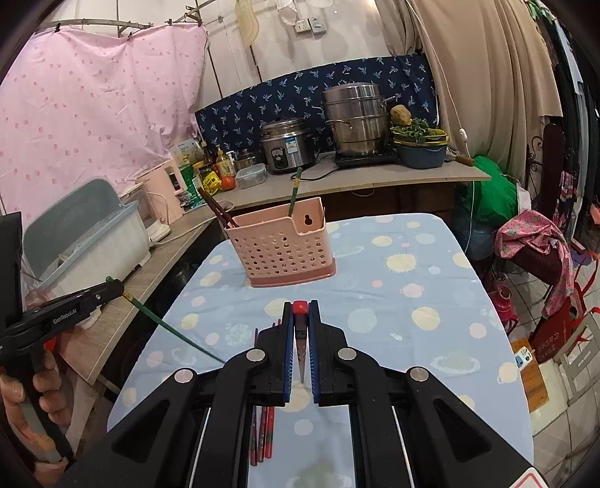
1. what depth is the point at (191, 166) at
94.5 cm
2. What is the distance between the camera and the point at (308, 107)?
112.5 cm
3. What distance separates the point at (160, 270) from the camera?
53.7 cm
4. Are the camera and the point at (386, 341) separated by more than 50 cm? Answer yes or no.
no
